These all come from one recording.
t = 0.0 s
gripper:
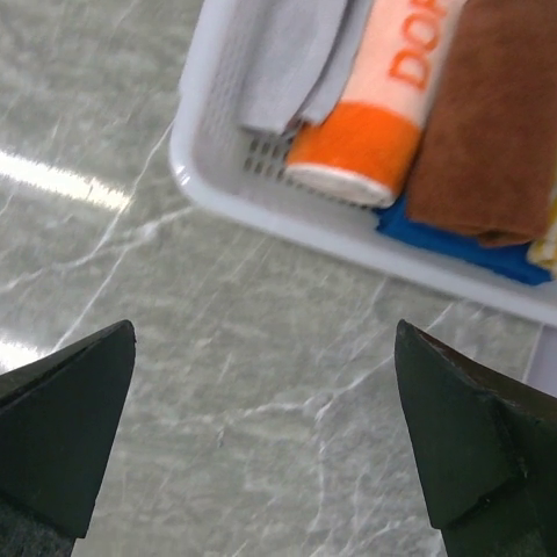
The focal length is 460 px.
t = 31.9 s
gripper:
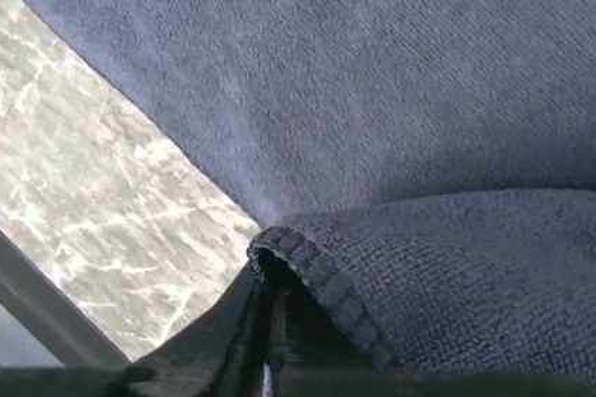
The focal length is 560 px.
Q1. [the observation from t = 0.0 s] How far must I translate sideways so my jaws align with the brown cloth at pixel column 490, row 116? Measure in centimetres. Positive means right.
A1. 13.4

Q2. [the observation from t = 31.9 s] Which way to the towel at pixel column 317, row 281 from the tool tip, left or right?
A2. right

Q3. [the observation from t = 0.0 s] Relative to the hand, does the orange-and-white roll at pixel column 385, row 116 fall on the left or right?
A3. right

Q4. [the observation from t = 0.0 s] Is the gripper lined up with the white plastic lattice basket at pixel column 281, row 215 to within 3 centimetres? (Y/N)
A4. N

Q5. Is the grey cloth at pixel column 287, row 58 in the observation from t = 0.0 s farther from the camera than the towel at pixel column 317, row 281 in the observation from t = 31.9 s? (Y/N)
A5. Y

